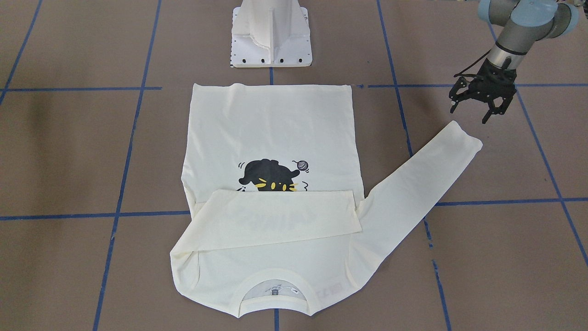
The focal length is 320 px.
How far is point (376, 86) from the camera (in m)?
1.019
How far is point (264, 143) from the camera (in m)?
0.913
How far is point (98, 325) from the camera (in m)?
0.706
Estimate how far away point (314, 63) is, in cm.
103.9
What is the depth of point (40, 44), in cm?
102.5
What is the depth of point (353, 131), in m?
0.945
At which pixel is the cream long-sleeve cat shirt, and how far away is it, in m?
(286, 224), 0.806 m
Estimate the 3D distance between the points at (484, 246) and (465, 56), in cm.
64.9
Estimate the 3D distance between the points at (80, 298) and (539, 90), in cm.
144.5
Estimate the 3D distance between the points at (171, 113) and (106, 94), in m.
0.218
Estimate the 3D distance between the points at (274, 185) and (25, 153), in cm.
69.0
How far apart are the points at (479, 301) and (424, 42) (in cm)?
84.0
